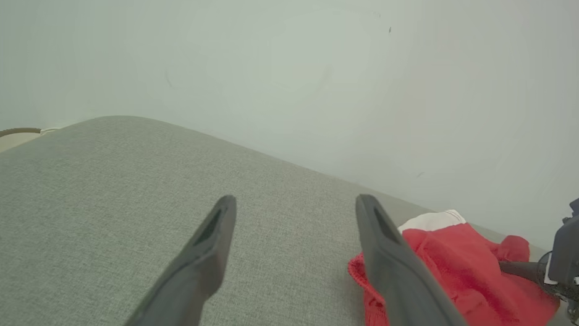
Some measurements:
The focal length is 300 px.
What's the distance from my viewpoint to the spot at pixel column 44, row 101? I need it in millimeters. 714 mm.
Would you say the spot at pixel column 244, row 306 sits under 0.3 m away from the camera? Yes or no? Yes.
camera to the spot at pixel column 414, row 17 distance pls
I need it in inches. 22.0 in.
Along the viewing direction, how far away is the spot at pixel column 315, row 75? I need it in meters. 0.615 m.
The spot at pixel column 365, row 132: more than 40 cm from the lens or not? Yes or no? Yes.
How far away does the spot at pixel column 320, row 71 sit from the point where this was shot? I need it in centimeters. 61.1 cm.
